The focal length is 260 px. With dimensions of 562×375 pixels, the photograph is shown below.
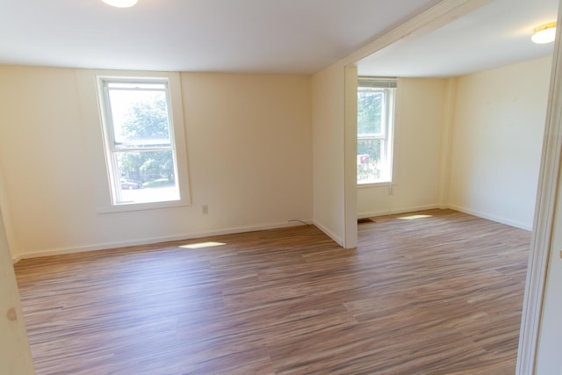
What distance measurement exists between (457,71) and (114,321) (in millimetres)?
5148

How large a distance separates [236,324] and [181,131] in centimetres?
251

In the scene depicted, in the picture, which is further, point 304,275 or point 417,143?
point 417,143

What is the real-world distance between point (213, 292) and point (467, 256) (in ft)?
9.08

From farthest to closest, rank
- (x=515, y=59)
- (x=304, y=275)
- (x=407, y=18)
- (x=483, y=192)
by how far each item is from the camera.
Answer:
1. (x=483, y=192)
2. (x=515, y=59)
3. (x=304, y=275)
4. (x=407, y=18)

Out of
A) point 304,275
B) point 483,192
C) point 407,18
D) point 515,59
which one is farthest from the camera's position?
point 483,192

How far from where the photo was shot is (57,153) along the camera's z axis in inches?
124

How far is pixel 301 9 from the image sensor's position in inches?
70.7

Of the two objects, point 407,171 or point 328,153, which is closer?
point 328,153

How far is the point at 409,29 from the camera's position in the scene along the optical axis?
6.71 feet

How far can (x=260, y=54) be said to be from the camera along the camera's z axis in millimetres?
2762

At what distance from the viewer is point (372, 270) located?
2.72m

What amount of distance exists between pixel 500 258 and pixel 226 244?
317 cm

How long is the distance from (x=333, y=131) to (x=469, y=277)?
82.2 inches

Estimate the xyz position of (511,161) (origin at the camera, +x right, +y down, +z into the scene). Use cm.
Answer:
(328, -38, 377)

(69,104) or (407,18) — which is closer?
(407,18)

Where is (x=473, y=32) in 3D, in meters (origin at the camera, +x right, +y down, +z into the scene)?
(1.69, -1.36, 2.32)

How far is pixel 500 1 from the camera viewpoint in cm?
167

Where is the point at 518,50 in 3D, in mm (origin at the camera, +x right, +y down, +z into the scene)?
(2674, -1542, 2979)

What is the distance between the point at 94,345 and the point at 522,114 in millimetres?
5309

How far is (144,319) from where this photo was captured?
2078 mm

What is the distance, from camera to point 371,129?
14.3 feet

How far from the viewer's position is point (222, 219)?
3844 mm
